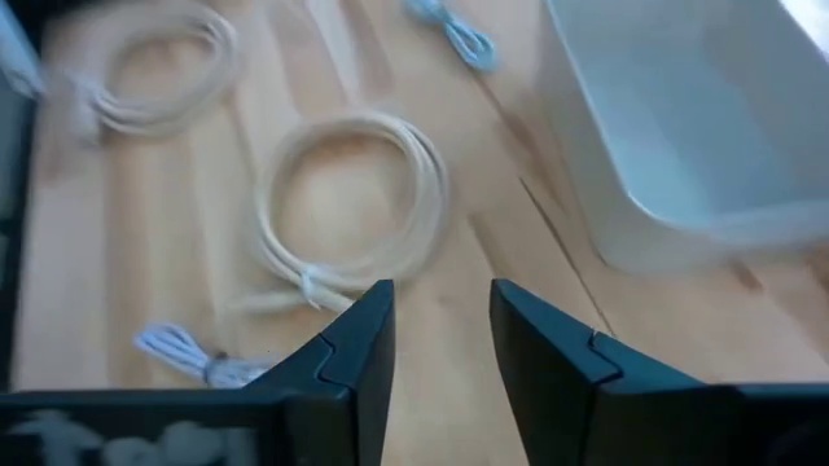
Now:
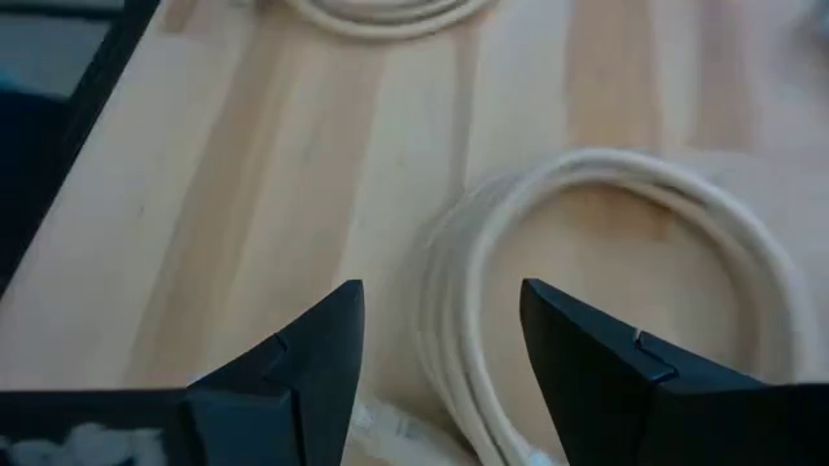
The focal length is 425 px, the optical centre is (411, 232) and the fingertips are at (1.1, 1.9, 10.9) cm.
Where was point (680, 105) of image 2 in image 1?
[351, 77]
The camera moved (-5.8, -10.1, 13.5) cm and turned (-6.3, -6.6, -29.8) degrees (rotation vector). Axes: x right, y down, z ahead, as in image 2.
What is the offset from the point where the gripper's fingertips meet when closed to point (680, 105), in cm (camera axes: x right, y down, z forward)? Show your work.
In image 1: (351, 77)
Lens distortion: small
Corrected for the turn = (351, 77) rotated by (6.3, 6.6, 29.8) degrees = (498, 26)
Shift in x = 498 - 680 = -182 px
Pixels from centre = 498 - 411 = 87 px
Depth = (focal length * move right - pixels from centre * move ahead) / shift = (425 * (-5.8) - 87 * 13.5) / (-182) = (-2465 - 1174.5) / (-182) = -3639.5 / (-182) = 20.0 cm
Right of the camera ≈ 12.9 cm
Down from the camera ≈ -6.0 cm
Offset = (right, down, depth) - fingertips = (12.9, -6.0, 20.0) - (1.1, 1.9, 10.9) = (11.8, -7.9, 9.1) cm
If I closed now, would that point be between the fingertips? no
